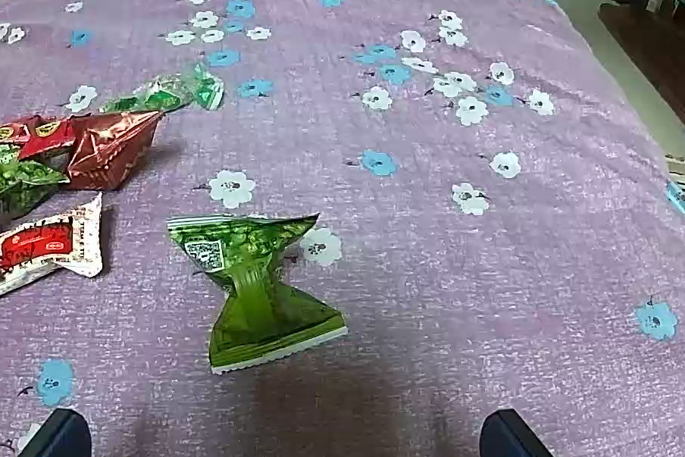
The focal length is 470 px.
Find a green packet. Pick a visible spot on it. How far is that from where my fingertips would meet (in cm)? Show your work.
Where the fingertips would meet: pixel (288, 404), depth ≈ 12.9 cm
Green packet: pixel (267, 320), depth ≈ 16.0 cm
Forward = object depth - fingertip depth = 16.0 - 12.9 = 3.1 cm
Right of the fingertips ≈ -0.7 cm
Down from the fingertips ≈ -2.1 cm
Straight-line distance = sqrt(forward^2 + right^2 + down^2) = sqrt(3.1^2 + (-0.7)^2 + (-2.1)^2) = 3.8 cm
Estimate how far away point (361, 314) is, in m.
0.179
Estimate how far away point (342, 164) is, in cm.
22.7
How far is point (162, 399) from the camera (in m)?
0.161
